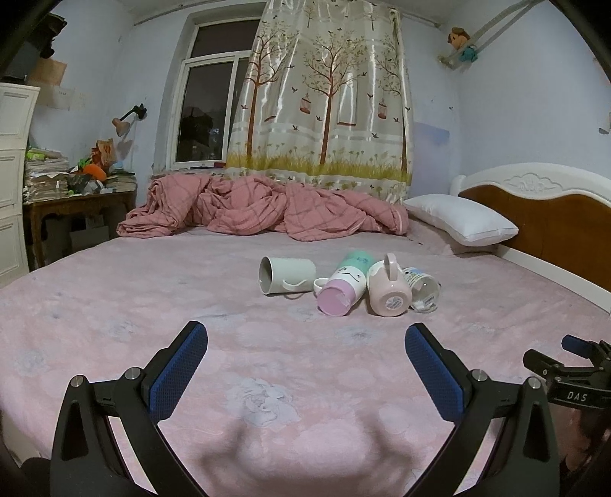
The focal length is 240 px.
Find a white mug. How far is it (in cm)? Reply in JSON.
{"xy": [287, 275], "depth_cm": 48.6}
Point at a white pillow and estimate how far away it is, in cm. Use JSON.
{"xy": [458, 222], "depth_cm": 89.3}
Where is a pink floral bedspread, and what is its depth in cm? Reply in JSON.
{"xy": [115, 298], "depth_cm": 37.2}
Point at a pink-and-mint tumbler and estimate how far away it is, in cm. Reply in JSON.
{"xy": [344, 289], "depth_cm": 42.5}
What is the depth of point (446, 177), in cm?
147.2
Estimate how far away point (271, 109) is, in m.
1.292
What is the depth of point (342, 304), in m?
0.421
